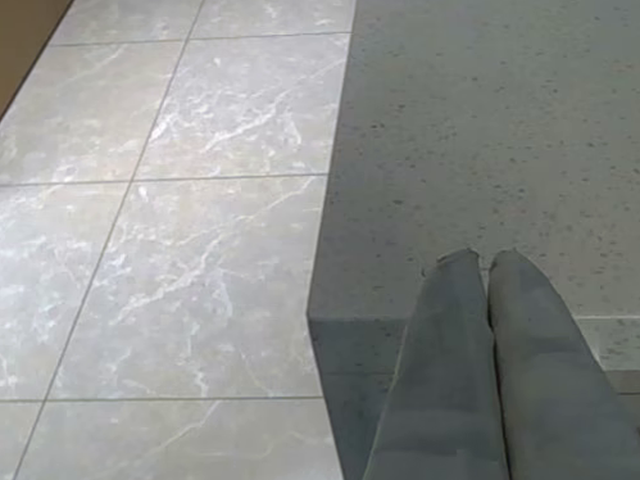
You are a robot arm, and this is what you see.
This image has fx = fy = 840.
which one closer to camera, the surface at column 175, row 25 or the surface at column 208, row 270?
the surface at column 208, row 270
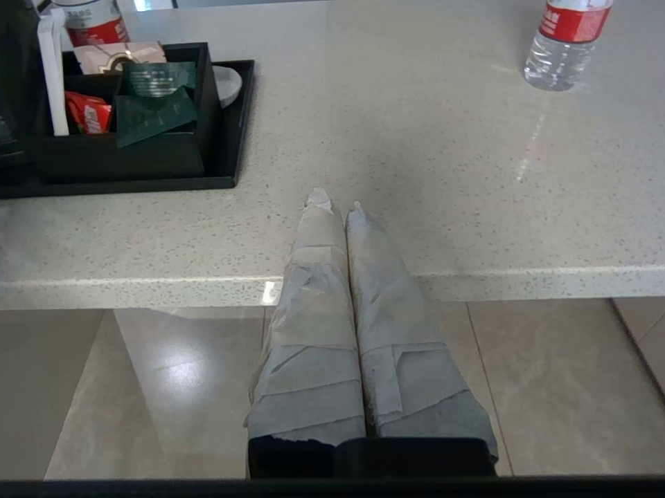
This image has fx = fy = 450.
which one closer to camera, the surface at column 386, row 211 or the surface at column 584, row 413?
the surface at column 386, row 211
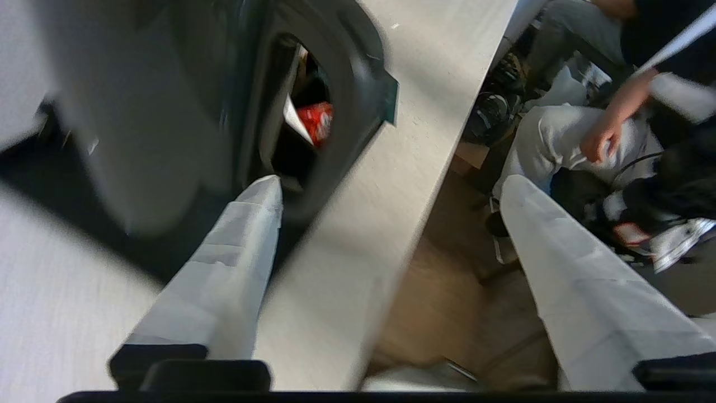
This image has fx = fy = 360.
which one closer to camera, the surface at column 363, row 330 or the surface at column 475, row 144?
the surface at column 363, row 330
